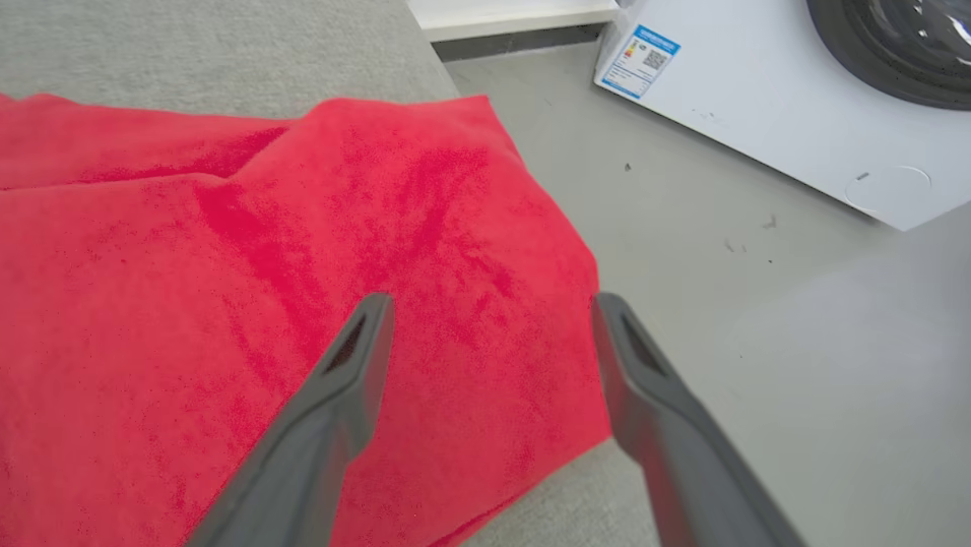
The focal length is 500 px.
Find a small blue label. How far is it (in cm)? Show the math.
Position in the image: (641, 62)
Edges: (619, 91), (661, 34)
Apparent size = √((661 − 619)² + (91 − 34)²) = 71 px
Actual size ≈ 11.4 cm
Depth = focal length × actual size / apparent size = 500 × 11.4 / 71 = 80.3 cm
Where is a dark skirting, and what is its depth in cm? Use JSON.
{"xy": [516, 40], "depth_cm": 84.0}
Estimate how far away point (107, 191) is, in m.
0.148
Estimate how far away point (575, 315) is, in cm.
17.3
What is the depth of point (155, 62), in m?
0.198
